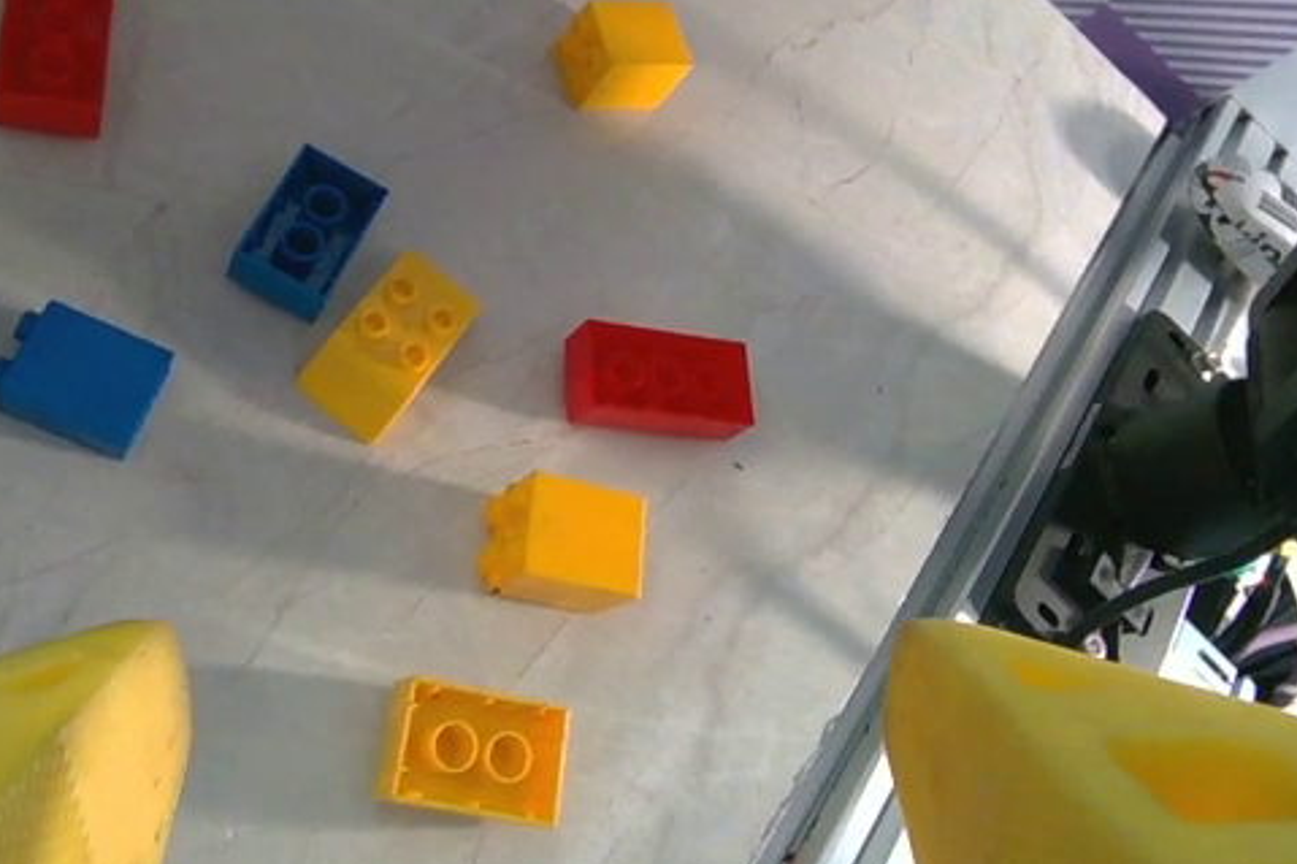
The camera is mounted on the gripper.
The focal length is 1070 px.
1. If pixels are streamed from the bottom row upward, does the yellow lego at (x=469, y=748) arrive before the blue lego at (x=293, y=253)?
Yes
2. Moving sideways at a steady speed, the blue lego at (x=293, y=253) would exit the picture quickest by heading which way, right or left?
Left
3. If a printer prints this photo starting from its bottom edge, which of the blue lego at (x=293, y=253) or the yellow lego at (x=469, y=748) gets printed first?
The yellow lego
